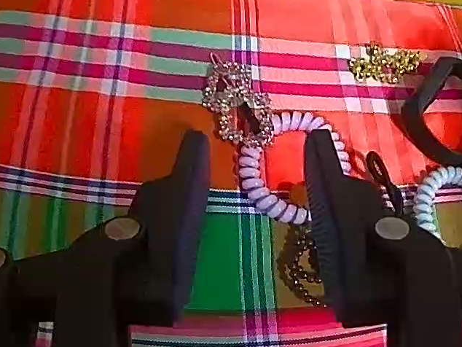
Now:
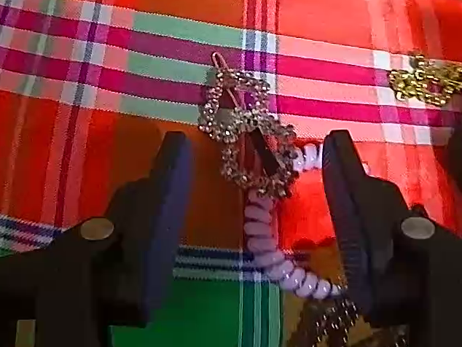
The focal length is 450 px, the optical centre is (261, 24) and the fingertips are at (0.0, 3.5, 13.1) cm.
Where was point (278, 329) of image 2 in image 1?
[270, 251]
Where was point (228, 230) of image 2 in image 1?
[226, 175]
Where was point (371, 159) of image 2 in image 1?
[336, 124]
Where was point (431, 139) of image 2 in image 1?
[386, 109]
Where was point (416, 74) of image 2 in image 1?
[371, 60]
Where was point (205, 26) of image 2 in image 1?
[204, 35]
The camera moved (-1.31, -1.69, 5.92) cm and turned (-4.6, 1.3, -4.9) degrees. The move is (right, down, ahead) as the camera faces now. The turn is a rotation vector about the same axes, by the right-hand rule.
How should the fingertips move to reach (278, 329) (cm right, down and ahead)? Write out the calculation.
Match in image 1: (270, 251)
Lens distortion: too large to triangulate
Estimated depth ~ 11.8 cm
Right of the camera ~ 0.5 cm
Down from the camera ~ 9.6 cm
From the fingertips = (right, down, depth) - fingertips = (0.5, 9.6, 11.8) - (0.0, 3.5, 13.1) = (0.5, 6.1, -1.3) cm
Between the fingers? no
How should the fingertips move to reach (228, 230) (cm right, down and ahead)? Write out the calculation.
Match in image 1: (226, 175)
Lens distortion: noticeable, but triangulation still works here
With the camera's turn undone = (226, 175) rotated by (4.6, -1.3, 4.9) degrees = (206, 132)
Parallax in y = 132 - 230 = -98 px
Pixels from centre = 132 - 24 = 108 px
Depth = (focal length * move down - pixels from centre * move ahead) / parallax = (450 * (-1.69) - 108 * 5.92) / (-98) = (-760.5 - 639.36) / (-98) = -1399.86 / (-98) = 14.3 cm
Right of the camera ~ -1.1 cm
Down from the camera ~ 7.1 cm
From the fingertips = (right, down, depth) - fingertips = (-1.1, 7.1, 14.3) - (0.0, 3.5, 13.1) = (-1.1, 3.6, 1.2) cm
Between the fingers? no
